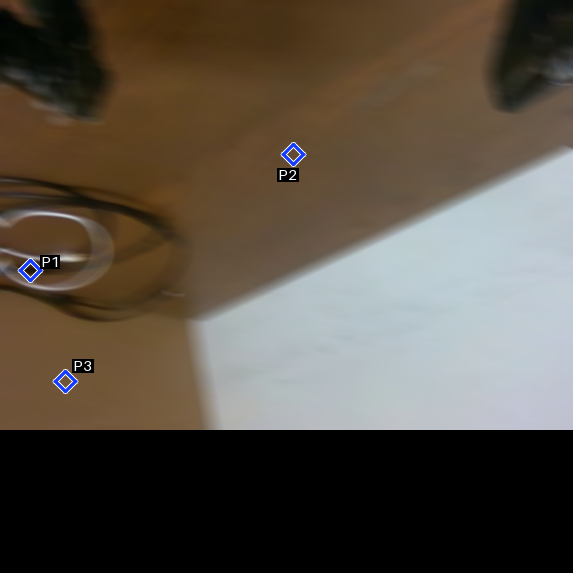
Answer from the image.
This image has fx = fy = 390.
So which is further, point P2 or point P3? point P3
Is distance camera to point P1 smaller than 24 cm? No.
